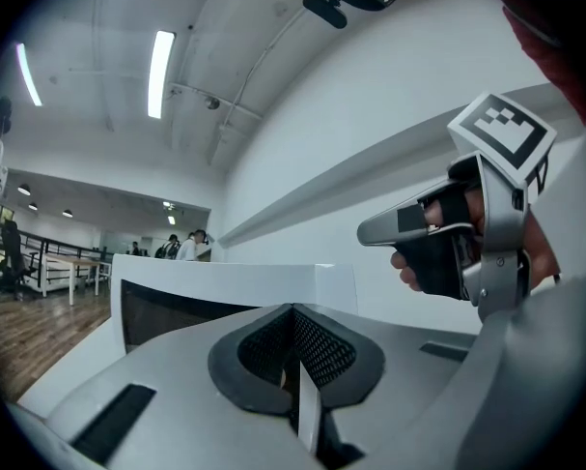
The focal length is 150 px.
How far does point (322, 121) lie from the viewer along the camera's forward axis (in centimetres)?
76.9

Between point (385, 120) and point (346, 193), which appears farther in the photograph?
point (346, 193)

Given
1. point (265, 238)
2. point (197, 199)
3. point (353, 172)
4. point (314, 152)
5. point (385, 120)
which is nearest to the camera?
point (385, 120)

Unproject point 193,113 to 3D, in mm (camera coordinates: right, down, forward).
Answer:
(-1535, -1873, 1583)

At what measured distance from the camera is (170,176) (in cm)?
215.4

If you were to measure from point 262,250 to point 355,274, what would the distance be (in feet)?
3.24

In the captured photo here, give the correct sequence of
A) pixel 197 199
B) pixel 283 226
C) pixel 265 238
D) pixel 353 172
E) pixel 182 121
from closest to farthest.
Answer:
pixel 353 172, pixel 283 226, pixel 265 238, pixel 182 121, pixel 197 199

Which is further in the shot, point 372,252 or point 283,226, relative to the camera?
point 283,226

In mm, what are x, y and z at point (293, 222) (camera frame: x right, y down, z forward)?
(8, -92, 1104)

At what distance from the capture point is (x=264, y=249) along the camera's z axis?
1.41m

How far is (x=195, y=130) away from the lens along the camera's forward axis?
189.4 cm

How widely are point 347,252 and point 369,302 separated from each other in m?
0.26

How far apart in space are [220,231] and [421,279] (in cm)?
270.4

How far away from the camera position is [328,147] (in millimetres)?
705

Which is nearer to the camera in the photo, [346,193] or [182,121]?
[346,193]

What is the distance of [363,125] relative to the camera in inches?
21.47

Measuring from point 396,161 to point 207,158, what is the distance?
334.7 centimetres

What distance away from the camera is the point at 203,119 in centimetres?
172.3

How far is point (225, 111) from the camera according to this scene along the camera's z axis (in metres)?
1.65

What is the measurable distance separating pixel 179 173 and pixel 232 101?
174.0 centimetres

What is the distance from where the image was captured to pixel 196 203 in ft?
8.06

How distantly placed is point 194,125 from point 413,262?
3060 mm

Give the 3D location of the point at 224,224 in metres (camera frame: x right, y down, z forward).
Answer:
(-1.110, -0.163, 2.227)
